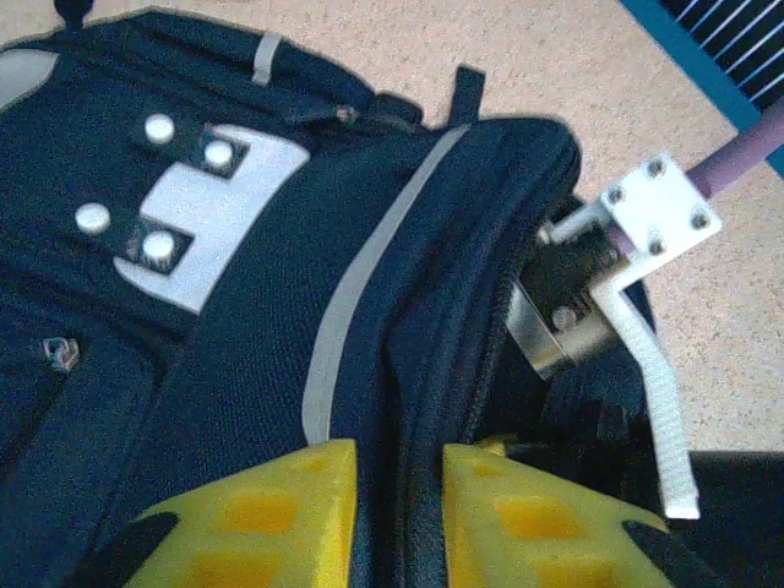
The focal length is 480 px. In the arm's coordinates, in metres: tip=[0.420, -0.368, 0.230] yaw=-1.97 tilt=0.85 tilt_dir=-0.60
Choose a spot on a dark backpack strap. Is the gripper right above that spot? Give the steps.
Dark backpack strap: pixel (469, 80)
Spot straight below the gripper: (324, 468)
Gap right in the image ≈ 0.104 m
Gap up in the image ≈ 0.306 m
Image right, in the arm's axes = (cos(yaw), sin(yaw)) = (cos(-1.97), sin(-1.97)) = (-0.389, -0.921)
Image up, in the arm's axes = (-sin(yaw), cos(yaw)) = (0.921, -0.389)
Move = gap right × image right + gap up × image up = 0.104 × (-0.389, -0.921) + 0.306 × (0.921, -0.389) = (0.241, -0.215) m
Target = tip + move = (0.420, -0.368) + (0.241, -0.215) = (0.661, -0.583) m
Length of the move = √(0.241² + (-0.215)²) = 0.323 m
Lined up (within 0.02 m)? 0.323 ≥ 0.02, so no
